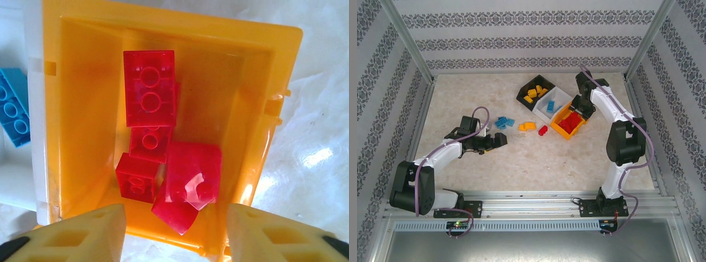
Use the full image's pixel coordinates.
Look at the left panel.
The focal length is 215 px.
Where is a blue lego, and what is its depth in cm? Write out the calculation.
Location: (13, 106)
Edges: (12, 68), (16, 146)
Apparent span = sqrt((16 - 12)^2 + (146 - 68)^2) = 78 px
Real span: about 6.8 cm
Distance from the camera = focal length * real span / apparent span = 215 * 6.8 / 78 = 18.7 cm
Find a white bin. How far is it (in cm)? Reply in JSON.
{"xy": [35, 136], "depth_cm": 12.5}
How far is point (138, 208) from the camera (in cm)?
20.1
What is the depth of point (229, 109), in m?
0.18
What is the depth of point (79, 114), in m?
0.14
